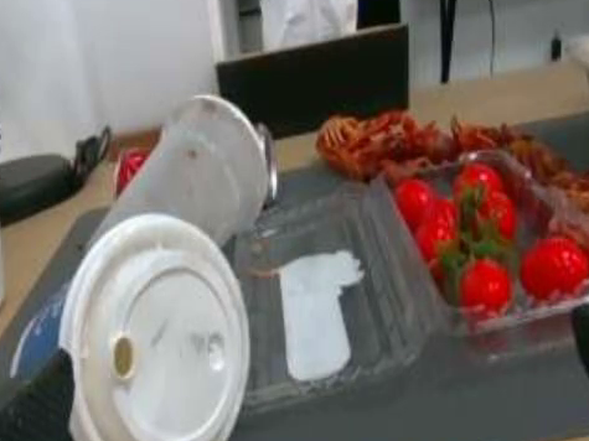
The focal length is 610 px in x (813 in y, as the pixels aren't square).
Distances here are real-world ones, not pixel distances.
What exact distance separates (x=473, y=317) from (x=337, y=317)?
3.38 inches

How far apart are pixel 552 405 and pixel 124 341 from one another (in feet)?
0.591

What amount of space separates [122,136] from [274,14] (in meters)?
0.226

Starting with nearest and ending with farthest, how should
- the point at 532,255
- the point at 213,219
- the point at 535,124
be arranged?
1. the point at 532,255
2. the point at 213,219
3. the point at 535,124

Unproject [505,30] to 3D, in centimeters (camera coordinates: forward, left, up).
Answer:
(277.1, -92.3, 62.4)

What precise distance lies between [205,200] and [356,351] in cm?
14.4

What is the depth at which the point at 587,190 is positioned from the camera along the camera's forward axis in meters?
0.395

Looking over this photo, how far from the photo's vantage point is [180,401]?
239mm

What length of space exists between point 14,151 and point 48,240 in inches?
12.13

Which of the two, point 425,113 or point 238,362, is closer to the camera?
point 238,362

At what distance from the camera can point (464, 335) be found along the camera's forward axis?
0.286 meters

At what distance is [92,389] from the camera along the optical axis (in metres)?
0.220

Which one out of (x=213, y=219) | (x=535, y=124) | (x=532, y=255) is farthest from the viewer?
(x=535, y=124)

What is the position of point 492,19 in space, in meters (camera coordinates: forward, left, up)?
(2.751, -0.861, 0.655)

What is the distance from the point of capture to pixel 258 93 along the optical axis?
27.96 inches

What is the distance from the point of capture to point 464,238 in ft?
1.176

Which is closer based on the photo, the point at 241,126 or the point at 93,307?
the point at 93,307

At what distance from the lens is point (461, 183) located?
16.58 inches

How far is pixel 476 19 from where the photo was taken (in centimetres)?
274.8

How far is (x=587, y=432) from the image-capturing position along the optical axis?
242 mm

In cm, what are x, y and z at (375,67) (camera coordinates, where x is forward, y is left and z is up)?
(72.3, -9.2, 13.2)

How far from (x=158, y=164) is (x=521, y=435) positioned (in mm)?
259

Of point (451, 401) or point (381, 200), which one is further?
point (381, 200)
